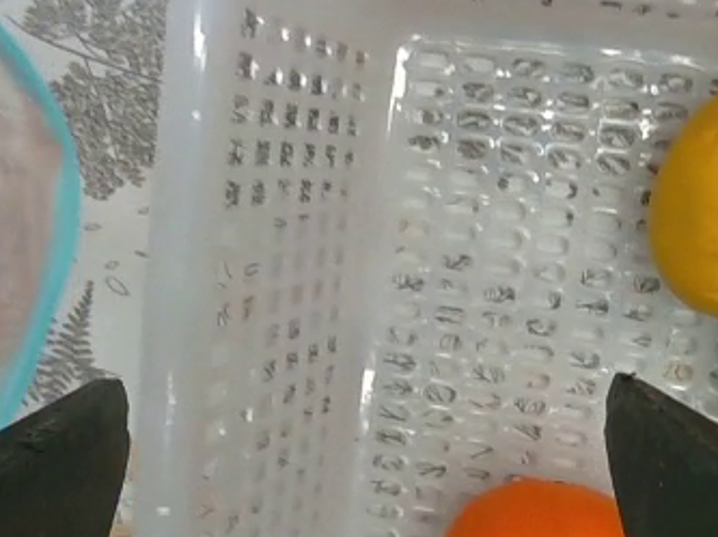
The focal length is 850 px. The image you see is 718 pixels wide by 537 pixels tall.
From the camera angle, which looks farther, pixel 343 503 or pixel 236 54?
pixel 343 503

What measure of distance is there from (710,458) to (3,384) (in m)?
0.29

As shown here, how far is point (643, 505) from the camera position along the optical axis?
128 millimetres

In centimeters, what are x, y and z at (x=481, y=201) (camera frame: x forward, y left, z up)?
(28.8, -4.2, 2.3)

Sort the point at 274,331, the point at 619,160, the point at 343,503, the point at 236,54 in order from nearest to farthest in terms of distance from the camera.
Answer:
1. the point at 236,54
2. the point at 274,331
3. the point at 619,160
4. the point at 343,503

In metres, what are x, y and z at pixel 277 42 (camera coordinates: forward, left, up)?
(0.218, 0.021, 0.058)

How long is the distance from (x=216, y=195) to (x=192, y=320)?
31 millimetres

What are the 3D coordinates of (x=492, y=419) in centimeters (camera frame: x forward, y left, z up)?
(29.8, -4.7, -5.3)

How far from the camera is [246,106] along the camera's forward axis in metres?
0.21

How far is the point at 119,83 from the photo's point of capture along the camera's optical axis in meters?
0.31

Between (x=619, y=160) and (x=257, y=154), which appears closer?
(x=257, y=154)

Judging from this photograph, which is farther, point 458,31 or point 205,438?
point 458,31

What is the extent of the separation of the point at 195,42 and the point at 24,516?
0.394 ft

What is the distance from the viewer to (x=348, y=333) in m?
0.29

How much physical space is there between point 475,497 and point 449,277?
0.08m

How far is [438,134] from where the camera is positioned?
28.7 centimetres

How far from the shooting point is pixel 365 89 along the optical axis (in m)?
0.28

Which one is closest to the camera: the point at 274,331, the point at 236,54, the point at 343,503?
the point at 236,54

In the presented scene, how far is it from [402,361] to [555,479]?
0.07 metres

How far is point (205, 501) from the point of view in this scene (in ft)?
0.73

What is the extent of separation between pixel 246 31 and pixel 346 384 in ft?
0.45

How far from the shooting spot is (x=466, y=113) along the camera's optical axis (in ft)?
0.94

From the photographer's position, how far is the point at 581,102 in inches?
11.05
